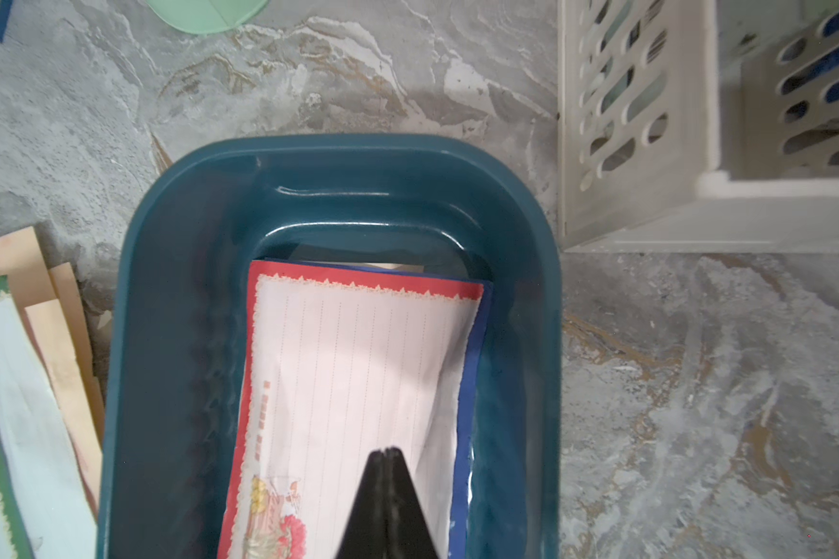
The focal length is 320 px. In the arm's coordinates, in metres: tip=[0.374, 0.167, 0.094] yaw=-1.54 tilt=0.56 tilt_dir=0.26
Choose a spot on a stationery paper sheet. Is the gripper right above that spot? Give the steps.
Stationery paper sheet: pixel (360, 338)
Where the gripper would land: (408, 408)
Offset right in the picture ~ -0.023 m
Offset up in the picture ~ 0.032 m
Picture right, in the arm's axes = (cos(yaw), sin(yaw)) = (cos(-1.54), sin(-1.54)) = (0.031, -1.000)
Picture up, in the arm's axes = (-sin(yaw), cos(yaw)) = (1.000, 0.031)
Move = offset right * picture right + offset up * picture up = -0.023 * (0.031, -1.000) + 0.032 * (1.000, 0.031) = (0.031, 0.024) m
New position = tip + move = (0.374, 0.167) + (0.031, 0.024) = (0.405, 0.191) m
Length of the move = sqrt(0.031**2 + 0.024**2) = 0.039 m
Lined up (within 0.02 m)? 0.039 >= 0.02, so no
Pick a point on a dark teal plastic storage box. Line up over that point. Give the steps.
Dark teal plastic storage box: pixel (331, 197)
Where the gripper would land: (408, 408)
Offset right in the picture ~ -0.039 m
Offset up in the picture ~ 0.097 m
Picture right, in the arm's axes = (cos(yaw), sin(yaw)) = (cos(-1.54), sin(-1.54)) = (0.031, -1.000)
Picture up, in the arm's axes = (-sin(yaw), cos(yaw)) = (1.000, 0.031)
Move = offset right * picture right + offset up * picture up = -0.039 * (0.031, -1.000) + 0.097 * (1.000, 0.031) = (0.096, 0.042) m
New position = tip + move = (0.374, 0.167) + (0.096, 0.042) = (0.470, 0.209) m
Length of the move = sqrt(0.096**2 + 0.042**2) = 0.105 m
Lined up before the move (within 0.02 m)? 0.105 >= 0.02, so no
